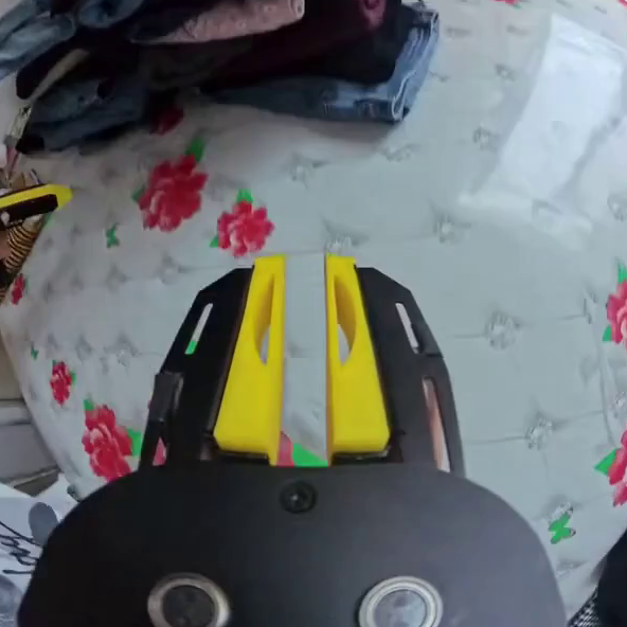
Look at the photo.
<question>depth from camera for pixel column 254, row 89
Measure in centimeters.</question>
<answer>31.9</answer>
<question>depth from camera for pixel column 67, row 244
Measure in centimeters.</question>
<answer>42.0</answer>
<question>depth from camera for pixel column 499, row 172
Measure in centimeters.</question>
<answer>25.5</answer>
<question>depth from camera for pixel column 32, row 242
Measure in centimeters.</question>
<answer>45.7</answer>
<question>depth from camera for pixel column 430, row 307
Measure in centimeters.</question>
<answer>26.2</answer>
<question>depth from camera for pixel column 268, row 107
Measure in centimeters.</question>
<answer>33.0</answer>
